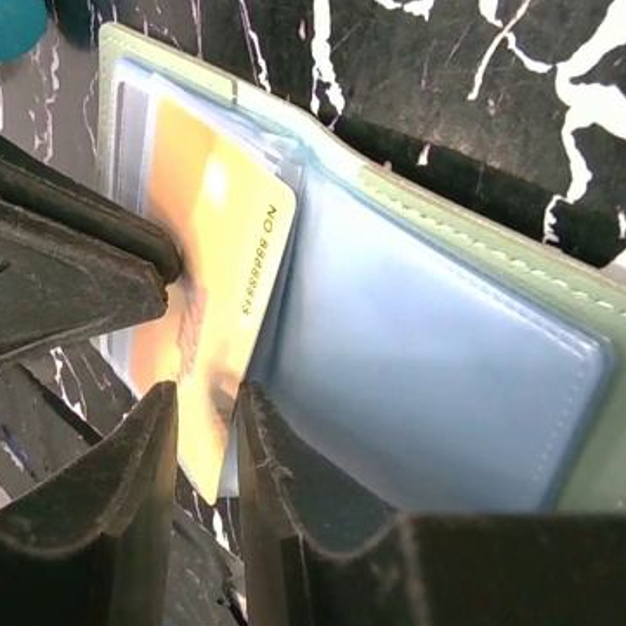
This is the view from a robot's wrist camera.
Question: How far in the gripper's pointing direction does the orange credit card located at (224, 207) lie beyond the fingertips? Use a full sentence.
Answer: The approach-axis offset between the TCP and the orange credit card located at (224, 207) is 1.2 inches.

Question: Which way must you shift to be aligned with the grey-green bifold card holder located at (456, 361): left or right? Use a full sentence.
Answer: The grey-green bifold card holder located at (456, 361) is positioned to the gripper's right.

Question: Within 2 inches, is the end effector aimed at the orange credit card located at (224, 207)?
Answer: Yes.

